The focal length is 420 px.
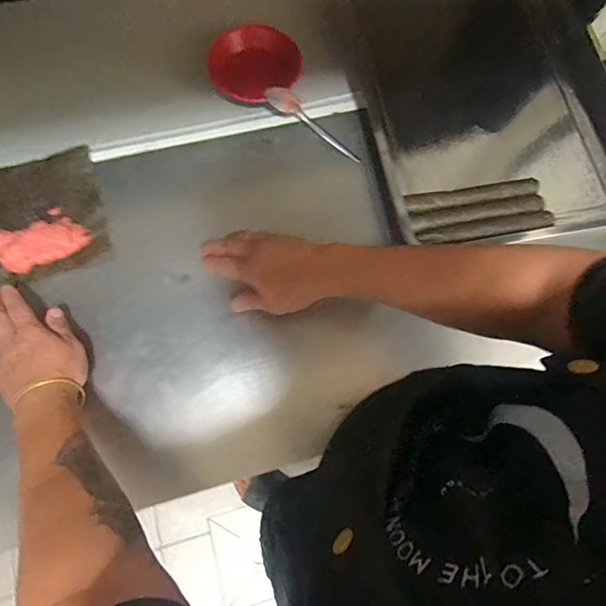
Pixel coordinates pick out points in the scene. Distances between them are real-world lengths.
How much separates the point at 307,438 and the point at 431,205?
1.178ft

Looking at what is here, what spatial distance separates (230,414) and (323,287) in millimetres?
206

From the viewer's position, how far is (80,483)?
36.3 cm

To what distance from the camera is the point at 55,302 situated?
56.4 cm

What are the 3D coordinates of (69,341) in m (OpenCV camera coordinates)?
(-0.273, 0.045, 0.496)

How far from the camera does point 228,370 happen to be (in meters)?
0.553

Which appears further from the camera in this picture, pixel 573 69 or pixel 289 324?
pixel 573 69

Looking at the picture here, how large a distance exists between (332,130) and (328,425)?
43.8cm

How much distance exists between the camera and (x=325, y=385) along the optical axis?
0.553 meters

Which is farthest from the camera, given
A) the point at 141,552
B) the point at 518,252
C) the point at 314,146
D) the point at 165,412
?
the point at 314,146

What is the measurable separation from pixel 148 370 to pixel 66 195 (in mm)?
282

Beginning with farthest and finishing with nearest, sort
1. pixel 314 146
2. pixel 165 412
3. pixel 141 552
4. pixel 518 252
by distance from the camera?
pixel 314 146 → pixel 165 412 → pixel 518 252 → pixel 141 552

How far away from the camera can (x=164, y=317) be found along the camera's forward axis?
568 mm

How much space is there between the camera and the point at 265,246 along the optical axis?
1.567 feet

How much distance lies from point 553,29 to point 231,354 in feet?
2.357

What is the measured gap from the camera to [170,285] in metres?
0.578

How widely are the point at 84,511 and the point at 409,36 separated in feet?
2.982

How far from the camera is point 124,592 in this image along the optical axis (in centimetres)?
30.1

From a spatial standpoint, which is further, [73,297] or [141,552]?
[73,297]

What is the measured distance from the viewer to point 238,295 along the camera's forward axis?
51.3 cm

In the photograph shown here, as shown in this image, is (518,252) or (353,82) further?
(353,82)

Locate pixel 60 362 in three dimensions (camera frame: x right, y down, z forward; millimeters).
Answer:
(-272, 67, 477)

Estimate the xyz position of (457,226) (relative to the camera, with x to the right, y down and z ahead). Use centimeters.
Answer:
(21.3, -10.5, 58.8)
